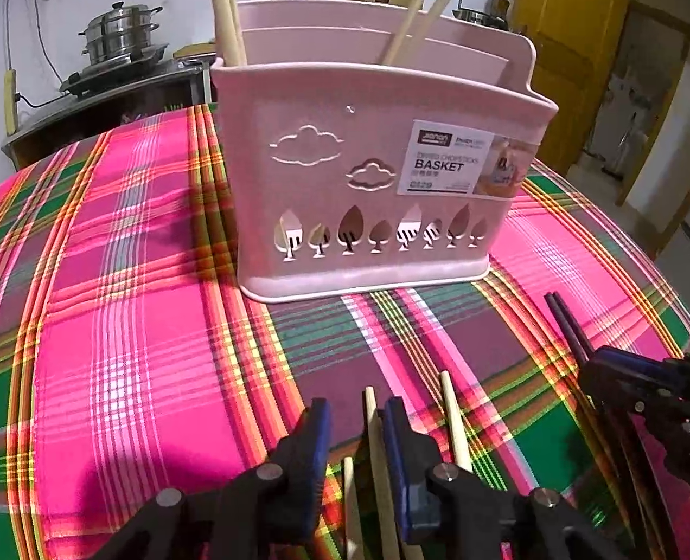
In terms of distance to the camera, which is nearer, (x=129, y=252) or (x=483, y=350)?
(x=483, y=350)

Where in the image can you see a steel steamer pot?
(121, 36)

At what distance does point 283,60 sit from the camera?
12.1cm

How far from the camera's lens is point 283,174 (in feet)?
0.39

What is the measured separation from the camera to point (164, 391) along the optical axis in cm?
12.1

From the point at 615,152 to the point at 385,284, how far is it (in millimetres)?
4194

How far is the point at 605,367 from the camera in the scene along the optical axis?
0.391ft

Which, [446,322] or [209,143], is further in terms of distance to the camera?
[209,143]

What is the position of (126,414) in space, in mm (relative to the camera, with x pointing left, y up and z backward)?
(93, -54, -110)

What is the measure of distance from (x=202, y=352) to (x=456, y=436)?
11.4cm

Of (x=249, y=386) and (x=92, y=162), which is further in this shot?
(x=92, y=162)

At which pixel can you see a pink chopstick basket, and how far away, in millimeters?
(360,166), 124 millimeters

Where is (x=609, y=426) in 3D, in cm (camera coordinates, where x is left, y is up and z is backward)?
(-14.0, -7.2, -12.1)

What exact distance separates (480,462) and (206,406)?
0.11m

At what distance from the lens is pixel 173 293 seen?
159 millimetres

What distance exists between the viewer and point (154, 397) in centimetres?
11.8

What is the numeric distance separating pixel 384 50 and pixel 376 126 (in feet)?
0.17

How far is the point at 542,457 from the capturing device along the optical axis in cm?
11.2

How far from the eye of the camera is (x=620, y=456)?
10.9 centimetres
